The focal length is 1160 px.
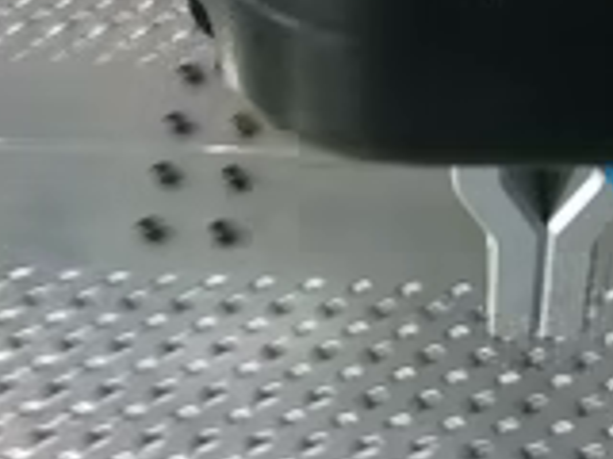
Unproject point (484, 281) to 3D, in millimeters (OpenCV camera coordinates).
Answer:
(71, 21, 462)

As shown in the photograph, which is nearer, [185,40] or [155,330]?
[155,330]

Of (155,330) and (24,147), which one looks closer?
(155,330)

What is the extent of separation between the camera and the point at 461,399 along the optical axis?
0.430 m

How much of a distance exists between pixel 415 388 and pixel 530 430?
46 millimetres

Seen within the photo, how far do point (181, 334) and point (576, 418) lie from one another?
15.7 cm

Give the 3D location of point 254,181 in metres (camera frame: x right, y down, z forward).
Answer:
(-0.022, -0.021, 0.508)

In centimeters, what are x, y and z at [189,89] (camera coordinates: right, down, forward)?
(-5.3, -6.4, 54.5)

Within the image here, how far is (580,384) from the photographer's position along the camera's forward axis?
16.79 inches

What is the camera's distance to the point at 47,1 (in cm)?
59.3

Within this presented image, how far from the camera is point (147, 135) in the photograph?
0.531 m

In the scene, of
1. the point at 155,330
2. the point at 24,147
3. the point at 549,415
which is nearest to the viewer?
the point at 549,415

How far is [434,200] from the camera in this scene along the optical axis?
489mm

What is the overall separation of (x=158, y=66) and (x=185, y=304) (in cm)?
13.5

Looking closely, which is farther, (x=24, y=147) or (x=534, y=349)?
(x=24, y=147)

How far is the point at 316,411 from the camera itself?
0.436 metres

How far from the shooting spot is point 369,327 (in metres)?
0.455

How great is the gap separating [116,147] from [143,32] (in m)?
0.072

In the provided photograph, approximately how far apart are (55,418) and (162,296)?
0.063 m

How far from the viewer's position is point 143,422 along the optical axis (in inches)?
17.47

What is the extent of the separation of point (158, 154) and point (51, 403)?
124 millimetres

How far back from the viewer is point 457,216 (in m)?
0.483

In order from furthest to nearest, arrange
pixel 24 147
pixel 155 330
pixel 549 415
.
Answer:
pixel 24 147 > pixel 155 330 > pixel 549 415
